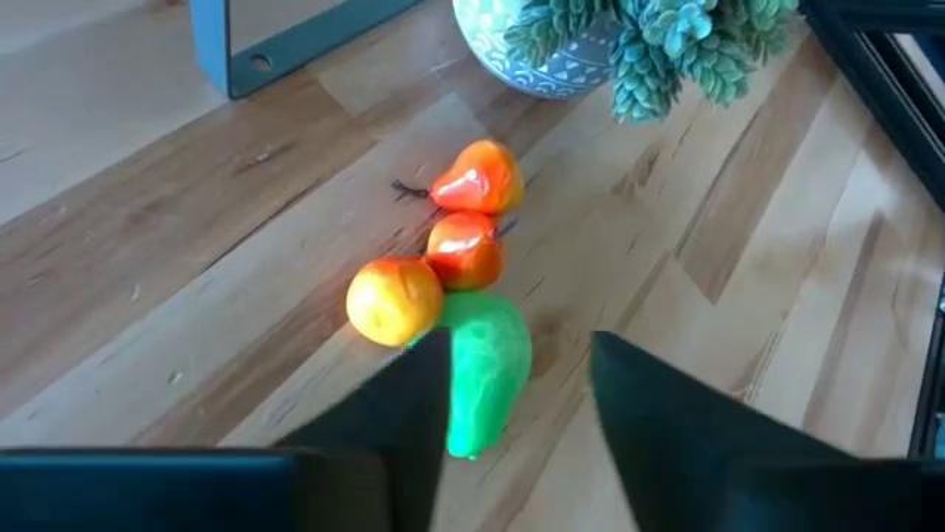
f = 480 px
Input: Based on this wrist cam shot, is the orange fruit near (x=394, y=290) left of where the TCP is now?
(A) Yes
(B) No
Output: A
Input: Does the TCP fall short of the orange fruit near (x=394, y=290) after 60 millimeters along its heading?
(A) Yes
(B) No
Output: B
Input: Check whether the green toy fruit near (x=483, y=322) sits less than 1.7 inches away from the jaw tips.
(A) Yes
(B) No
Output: B
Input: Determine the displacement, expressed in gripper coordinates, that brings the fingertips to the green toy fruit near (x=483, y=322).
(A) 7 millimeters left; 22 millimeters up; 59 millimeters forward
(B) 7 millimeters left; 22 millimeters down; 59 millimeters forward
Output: B
